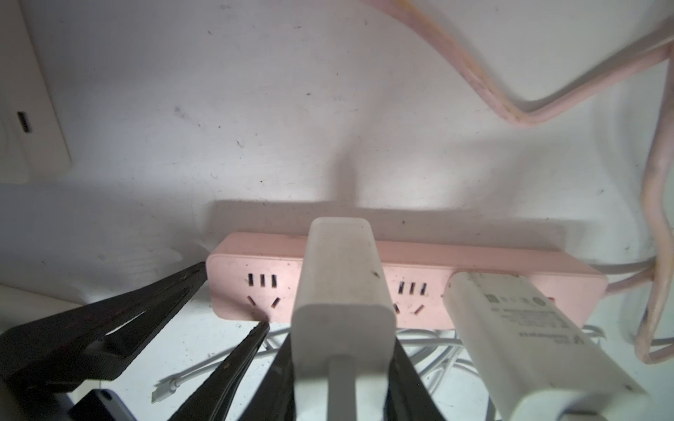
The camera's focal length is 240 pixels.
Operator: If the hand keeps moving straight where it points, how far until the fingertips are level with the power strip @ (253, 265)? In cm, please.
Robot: 3.3
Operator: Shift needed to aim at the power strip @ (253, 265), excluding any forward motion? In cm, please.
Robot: left by 4.4, up by 0.9
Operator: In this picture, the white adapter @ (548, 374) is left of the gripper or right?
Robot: right
